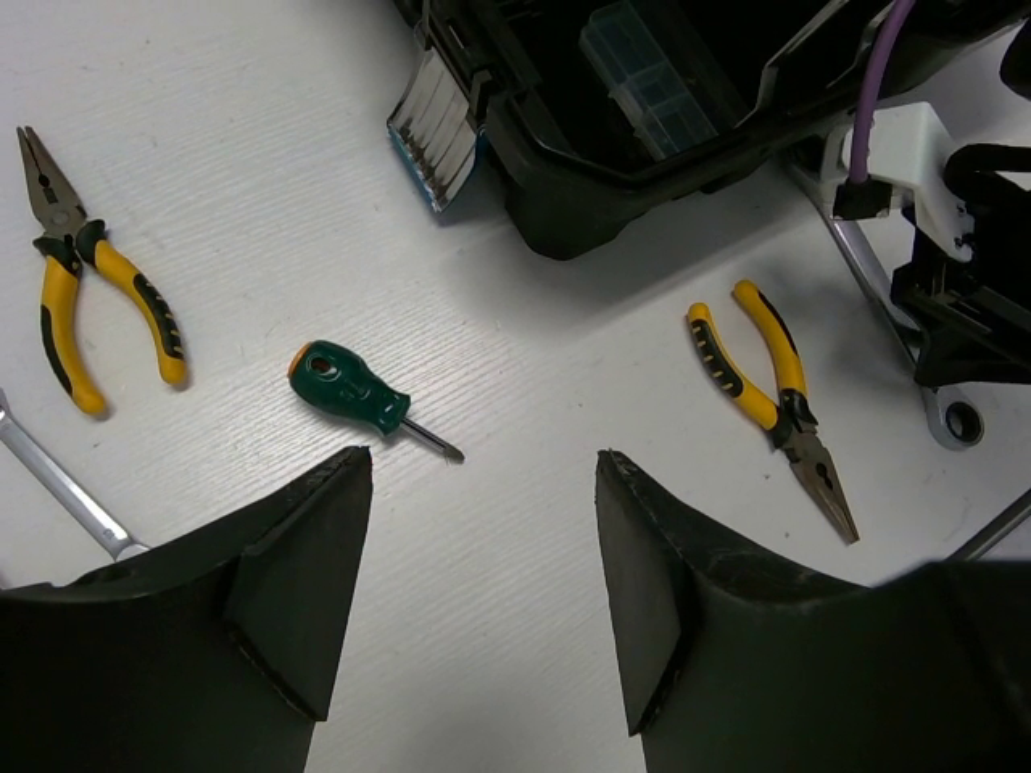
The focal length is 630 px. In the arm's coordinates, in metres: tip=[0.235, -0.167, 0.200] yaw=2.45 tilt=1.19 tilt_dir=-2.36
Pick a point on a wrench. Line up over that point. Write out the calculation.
Wrench: at (105, 530)
Where the gripper would land: (416, 528)
Gap right in the image ≈ -0.147 m
Gap up in the image ≈ -0.004 m
Image right, in the arm's axes = (cos(yaw), sin(yaw)) = (cos(2.45), sin(2.45)) = (-0.770, 0.638)
Image up, in the arm's axes = (-sin(yaw), cos(yaw)) = (-0.638, -0.770)
Move = gap right * image right + gap up * image up = -0.147 * (-0.770, 0.638) + (-0.004) * (-0.638, -0.770) = (0.116, -0.091) m
Goal = tip + move = (0.235, -0.167) + (0.116, -0.091) = (0.351, -0.258) m
Distance to move = sqrt(0.116^2 + (-0.091)^2) = 0.147 m
Lined up before moving (within 0.02 m)? 0.147 >= 0.02, so no
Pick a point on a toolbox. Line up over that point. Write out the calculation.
Toolbox: at (614, 108)
Where the gripper would land: (416, 528)
Gap right in the image ≈ 0.114 m
Gap up in the image ≈ 0.263 m
Image right, in the arm's axes = (cos(yaw), sin(yaw)) = (cos(2.45), sin(2.45)) = (-0.770, 0.638)
Image up, in the arm's axes = (-sin(yaw), cos(yaw)) = (-0.638, -0.770)
Move = gap right * image right + gap up * image up = 0.114 * (-0.770, 0.638) + 0.263 * (-0.638, -0.770) = (-0.256, -0.130) m
Goal = tip + move = (0.235, -0.167) + (-0.256, -0.130) = (-0.021, -0.297) m
Distance to move = sqrt((-0.256)^2 + (-0.130)^2) = 0.287 m
Lined up before moving (within 0.02 m)? 0.287 >= 0.02, so no
